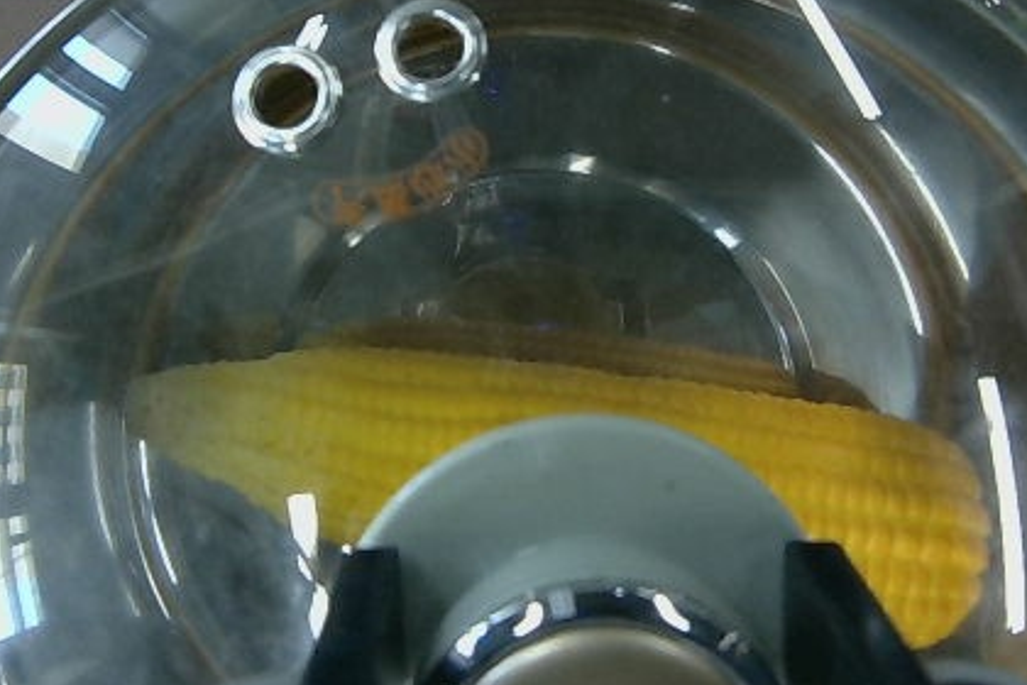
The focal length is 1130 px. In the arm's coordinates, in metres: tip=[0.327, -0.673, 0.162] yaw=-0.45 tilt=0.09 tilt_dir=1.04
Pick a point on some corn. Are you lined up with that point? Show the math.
Corn: pixel (338, 424)
Going straight down, the gripper lands at: (590, 603)
Gap right in the picture ≈ -0.045 m
Gap up in the picture ≈ 0.011 m
Picture right, in the arm's axes = (cos(yaw), sin(yaw)) = (cos(-0.45), sin(-0.45)) = (0.900, -0.435)
Picture up, in the arm's axes = (-sin(yaw), cos(yaw)) = (0.435, 0.900)
Move = gap right × picture right + gap up × picture up = -0.045 × (0.900, -0.435) + 0.011 × (0.435, 0.900) = (-0.036, 0.029) m
Target = tip + move = (0.327, -0.673) + (-0.036, 0.029) = (0.291, -0.644) m
Distance to move = √((-0.036)² + 0.029²) = 0.046 m
Lined up (within 0.02 m)? 0.046 ≥ 0.02, so no
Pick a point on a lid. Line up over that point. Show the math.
Lid: pixel (328, 184)
Going straight down, the gripper lands at: (590, 603)
Gap right in the picture ≈ -0.048 m
Gap up in the picture ≈ 0.060 m
Picture right, in the arm's axes = (cos(yaw), sin(yaw)) = (cos(-0.45), sin(-0.45)) = (0.900, -0.435)
Picture up, in the arm's axes = (-sin(yaw), cos(yaw)) = (0.435, 0.900)
Move = gap right × picture right + gap up × picture up = -0.048 × (0.900, -0.435) + 0.060 × (0.435, 0.900) = (-0.017, 0.075) m
Target = tip + move = (0.327, -0.673) + (-0.017, 0.075) = (0.310, -0.598) m
Distance to move = √((-0.017)² + 0.075²) = 0.077 m
Already lined up (within 0.02 m)? 0.077 ≥ 0.02, so no
